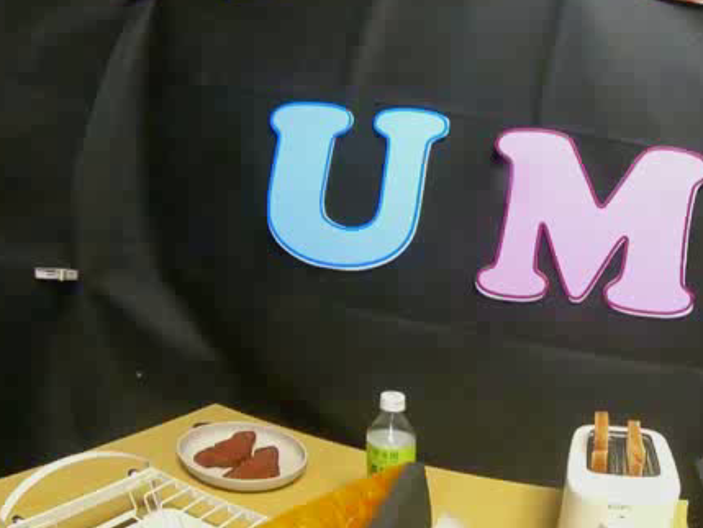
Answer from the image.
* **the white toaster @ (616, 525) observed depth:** 416 mm
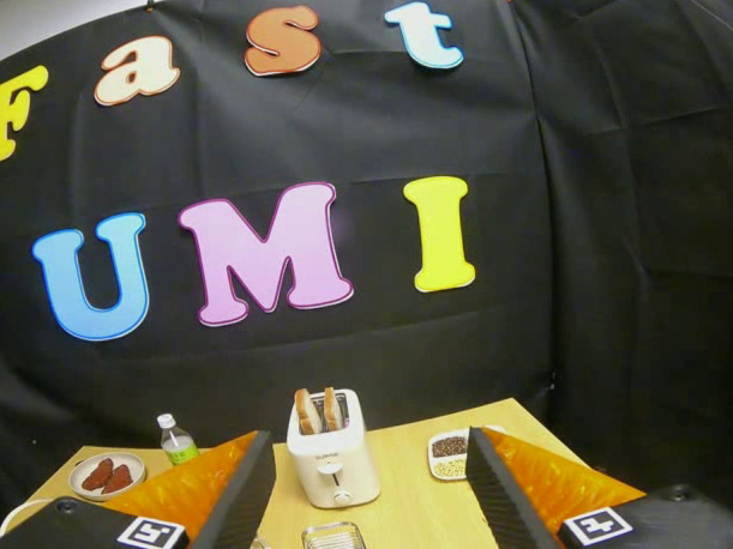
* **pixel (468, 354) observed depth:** 954 mm
